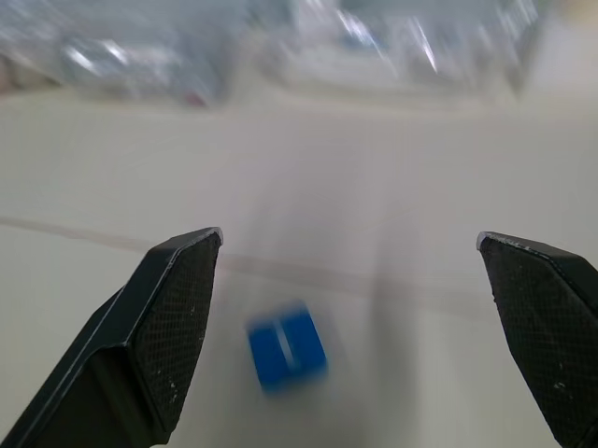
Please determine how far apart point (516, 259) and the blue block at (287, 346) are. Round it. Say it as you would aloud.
nine centimetres
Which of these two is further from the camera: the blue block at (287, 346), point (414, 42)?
point (414, 42)
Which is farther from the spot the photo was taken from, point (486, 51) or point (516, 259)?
point (486, 51)
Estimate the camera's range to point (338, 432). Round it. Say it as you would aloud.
thirteen centimetres
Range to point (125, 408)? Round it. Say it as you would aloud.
six centimetres
